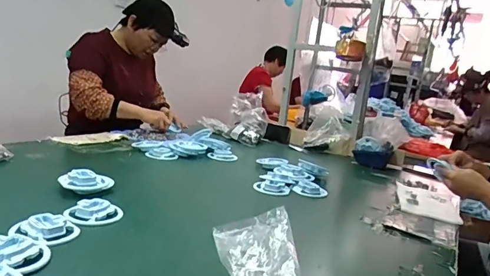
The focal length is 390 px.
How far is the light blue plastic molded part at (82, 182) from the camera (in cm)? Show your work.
Edge pixels: (57, 181), (114, 181)
Real size ≈ 12.4 cm
Size in the image = 114 − 57 = 57 px
Distance from the camera = focal length × real size / size in the image = 390 × 12.4 / 57 = 84.8 cm
